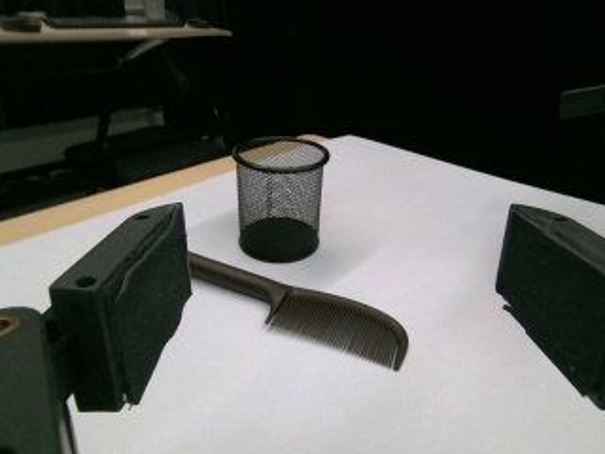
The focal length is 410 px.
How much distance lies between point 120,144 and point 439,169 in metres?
1.023

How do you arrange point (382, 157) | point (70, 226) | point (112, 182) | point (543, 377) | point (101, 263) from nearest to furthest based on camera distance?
1. point (101, 263)
2. point (543, 377)
3. point (70, 226)
4. point (382, 157)
5. point (112, 182)

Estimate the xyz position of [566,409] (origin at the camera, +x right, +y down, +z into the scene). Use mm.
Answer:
(176, 122, 265)

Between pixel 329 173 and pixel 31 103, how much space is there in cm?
160.0

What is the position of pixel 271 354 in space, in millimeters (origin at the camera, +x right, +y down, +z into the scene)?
(-22, 92, 298)

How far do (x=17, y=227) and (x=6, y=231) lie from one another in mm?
12

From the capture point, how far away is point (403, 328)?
32.1 centimetres

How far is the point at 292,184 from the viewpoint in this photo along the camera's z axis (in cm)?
36.2

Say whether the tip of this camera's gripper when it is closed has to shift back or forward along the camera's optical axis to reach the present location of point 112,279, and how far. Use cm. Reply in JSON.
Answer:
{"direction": "back", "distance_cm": 3.9}

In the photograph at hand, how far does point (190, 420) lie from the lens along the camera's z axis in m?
0.250

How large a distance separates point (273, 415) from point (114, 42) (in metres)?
1.331

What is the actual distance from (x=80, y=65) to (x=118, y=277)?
1.990 meters

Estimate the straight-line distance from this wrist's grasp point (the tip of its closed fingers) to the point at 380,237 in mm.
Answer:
347

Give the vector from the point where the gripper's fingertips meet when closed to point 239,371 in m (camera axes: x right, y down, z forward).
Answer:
(-0.057, 0.098, 0.173)

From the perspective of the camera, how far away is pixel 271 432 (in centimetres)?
24.6

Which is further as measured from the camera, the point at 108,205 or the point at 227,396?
the point at 108,205

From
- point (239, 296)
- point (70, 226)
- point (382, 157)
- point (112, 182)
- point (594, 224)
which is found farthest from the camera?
point (112, 182)

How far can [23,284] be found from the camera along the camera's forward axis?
0.355 meters

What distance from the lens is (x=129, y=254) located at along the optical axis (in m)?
0.078

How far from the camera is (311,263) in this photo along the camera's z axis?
40.0 centimetres

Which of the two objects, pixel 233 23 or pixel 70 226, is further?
pixel 233 23

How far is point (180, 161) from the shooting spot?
119.0 centimetres

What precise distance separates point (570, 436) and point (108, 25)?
5.337 feet

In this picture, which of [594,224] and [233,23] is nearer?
[594,224]

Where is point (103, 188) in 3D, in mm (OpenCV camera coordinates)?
(-546, -107, 1143)

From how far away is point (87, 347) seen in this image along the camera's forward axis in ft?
0.232

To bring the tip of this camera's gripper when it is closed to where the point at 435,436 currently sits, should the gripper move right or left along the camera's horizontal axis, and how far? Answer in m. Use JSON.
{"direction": "right", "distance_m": 0.067}
